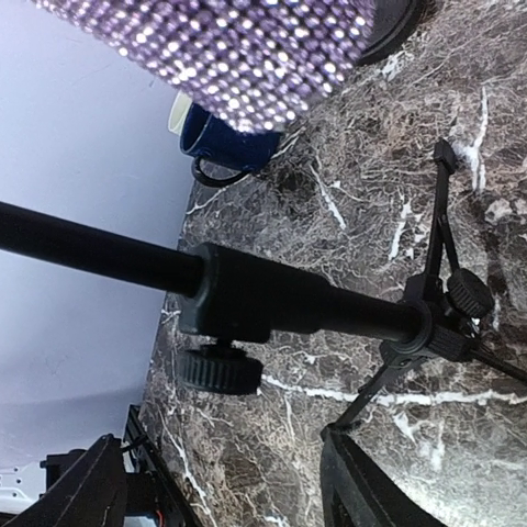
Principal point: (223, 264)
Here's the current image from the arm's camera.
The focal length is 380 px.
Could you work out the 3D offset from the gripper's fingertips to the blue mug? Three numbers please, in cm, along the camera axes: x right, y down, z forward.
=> (-1.4, -17.6, 26.6)
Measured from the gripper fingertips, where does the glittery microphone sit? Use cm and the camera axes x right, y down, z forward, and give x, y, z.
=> (0.4, -7.9, -4.8)
